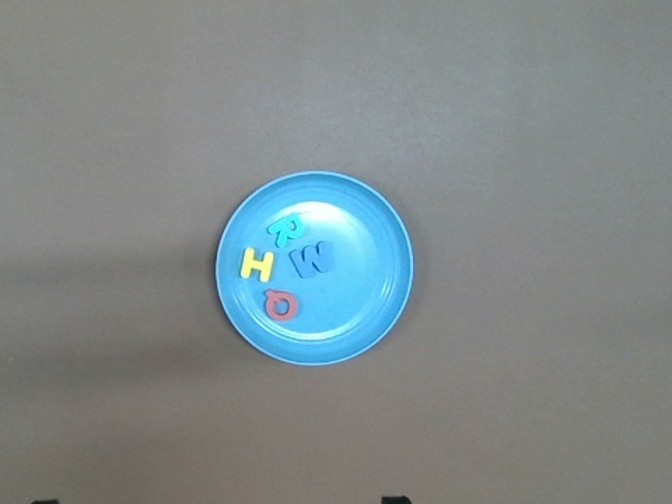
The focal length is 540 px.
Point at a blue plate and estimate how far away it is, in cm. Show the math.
Location: (314, 258)
Edges: (216, 268), (412, 268)
Span in pixels = 412 - 216 = 196 px
Real span: about 19.7 cm
Distance from the camera = focal length * real span / span in pixels = 540 * 19.7 / 196 = 54.3 cm
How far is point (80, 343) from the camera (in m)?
0.59
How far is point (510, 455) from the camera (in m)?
0.61
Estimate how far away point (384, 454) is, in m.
0.61
